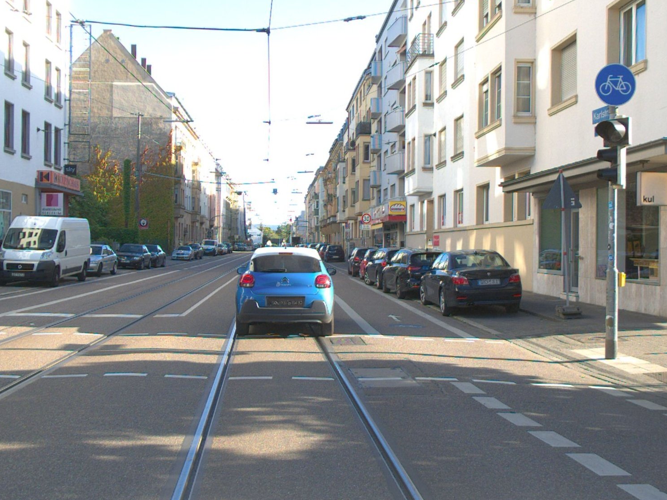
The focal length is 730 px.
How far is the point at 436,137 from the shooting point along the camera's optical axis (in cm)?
3705

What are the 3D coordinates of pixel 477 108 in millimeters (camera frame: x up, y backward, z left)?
(4814, -25921, -5116)

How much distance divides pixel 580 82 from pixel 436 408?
15477mm

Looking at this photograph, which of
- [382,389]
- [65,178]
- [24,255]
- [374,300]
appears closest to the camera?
[382,389]

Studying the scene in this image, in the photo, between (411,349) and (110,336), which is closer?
(411,349)

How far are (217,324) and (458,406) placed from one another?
293 inches

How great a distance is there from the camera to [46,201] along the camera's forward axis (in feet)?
117

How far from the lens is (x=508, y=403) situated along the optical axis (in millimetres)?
7482

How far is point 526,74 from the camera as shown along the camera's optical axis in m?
23.0

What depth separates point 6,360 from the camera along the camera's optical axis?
949cm

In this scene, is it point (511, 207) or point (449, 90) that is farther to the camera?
point (449, 90)

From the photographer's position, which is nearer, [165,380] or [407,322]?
[165,380]

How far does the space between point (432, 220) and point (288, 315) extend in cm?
2852

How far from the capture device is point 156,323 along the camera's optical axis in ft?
45.6

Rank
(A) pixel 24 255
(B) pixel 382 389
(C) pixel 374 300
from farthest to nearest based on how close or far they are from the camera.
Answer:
(A) pixel 24 255
(C) pixel 374 300
(B) pixel 382 389

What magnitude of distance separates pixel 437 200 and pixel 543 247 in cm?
1505

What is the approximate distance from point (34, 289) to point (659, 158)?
19425mm

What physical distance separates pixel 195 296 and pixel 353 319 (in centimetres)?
733

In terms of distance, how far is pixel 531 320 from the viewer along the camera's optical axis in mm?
15543

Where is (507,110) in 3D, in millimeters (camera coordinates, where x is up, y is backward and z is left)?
(4132, -22643, -5400)

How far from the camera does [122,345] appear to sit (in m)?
10.9

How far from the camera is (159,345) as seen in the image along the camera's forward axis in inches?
427

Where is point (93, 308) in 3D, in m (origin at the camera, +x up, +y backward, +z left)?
(-1.34, -17.32, 5.77)
